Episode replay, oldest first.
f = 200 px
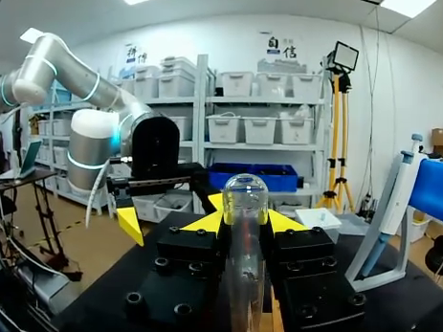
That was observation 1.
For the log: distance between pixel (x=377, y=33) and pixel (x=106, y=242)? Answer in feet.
13.7 feet.
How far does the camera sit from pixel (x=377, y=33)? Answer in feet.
5.6 feet.
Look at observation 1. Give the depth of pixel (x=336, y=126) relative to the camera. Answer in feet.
4.8 feet.
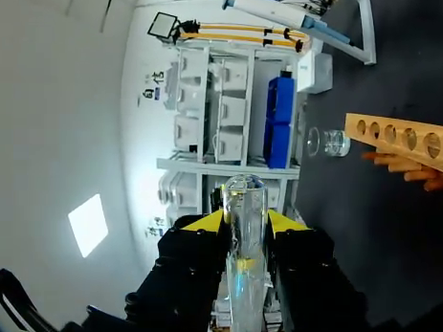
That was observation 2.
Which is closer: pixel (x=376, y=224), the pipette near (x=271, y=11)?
The pipette near (x=271, y=11).
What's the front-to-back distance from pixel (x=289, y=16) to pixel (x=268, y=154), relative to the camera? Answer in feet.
6.0 feet.
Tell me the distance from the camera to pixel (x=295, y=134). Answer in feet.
6.7 feet.
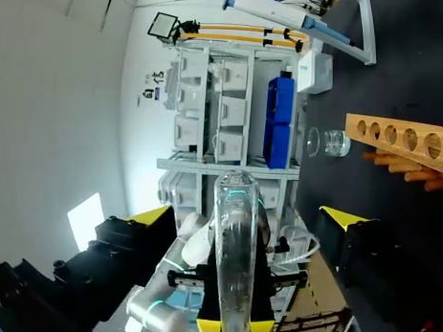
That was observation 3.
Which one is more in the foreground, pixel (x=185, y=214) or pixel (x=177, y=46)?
Pixel (x=177, y=46).
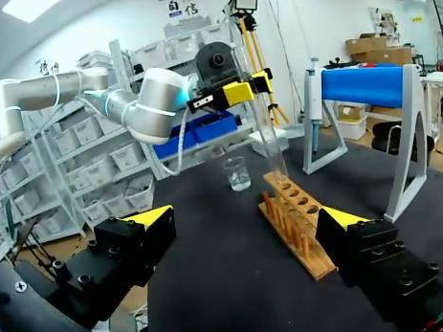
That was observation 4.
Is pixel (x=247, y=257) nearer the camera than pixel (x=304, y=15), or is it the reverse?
Pixel (x=247, y=257).
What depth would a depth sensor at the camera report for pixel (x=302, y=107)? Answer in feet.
8.7 feet.
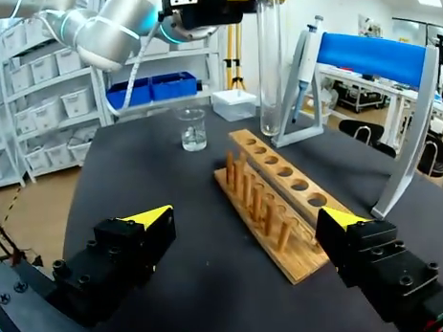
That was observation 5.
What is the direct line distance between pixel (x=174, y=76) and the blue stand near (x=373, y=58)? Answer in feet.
6.9 feet.
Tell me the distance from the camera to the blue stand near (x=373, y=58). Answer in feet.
0.7 feet.
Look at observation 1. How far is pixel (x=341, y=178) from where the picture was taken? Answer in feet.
5.7 feet.
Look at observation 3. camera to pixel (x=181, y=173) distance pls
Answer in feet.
7.4 feet.
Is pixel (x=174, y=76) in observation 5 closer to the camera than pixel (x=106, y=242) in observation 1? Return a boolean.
False
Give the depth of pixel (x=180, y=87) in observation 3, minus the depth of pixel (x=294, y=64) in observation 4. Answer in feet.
-2.0 feet.
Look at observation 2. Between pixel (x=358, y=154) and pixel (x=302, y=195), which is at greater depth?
Pixel (x=302, y=195).
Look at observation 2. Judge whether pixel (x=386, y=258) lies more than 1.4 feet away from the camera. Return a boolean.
False
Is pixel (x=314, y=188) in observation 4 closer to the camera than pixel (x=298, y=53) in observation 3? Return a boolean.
True
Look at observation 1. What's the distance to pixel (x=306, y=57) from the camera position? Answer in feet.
6.6 feet.
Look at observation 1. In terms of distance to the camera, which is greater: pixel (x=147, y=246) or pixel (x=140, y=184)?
Pixel (x=147, y=246).
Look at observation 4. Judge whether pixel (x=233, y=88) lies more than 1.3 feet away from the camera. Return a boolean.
False
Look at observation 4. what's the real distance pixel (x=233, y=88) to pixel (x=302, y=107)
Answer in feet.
9.2 feet.
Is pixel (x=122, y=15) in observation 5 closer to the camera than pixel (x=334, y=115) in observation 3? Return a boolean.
True
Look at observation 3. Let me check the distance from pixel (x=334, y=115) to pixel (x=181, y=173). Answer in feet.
6.5 feet.
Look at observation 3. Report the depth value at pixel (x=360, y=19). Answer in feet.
0.8 feet.
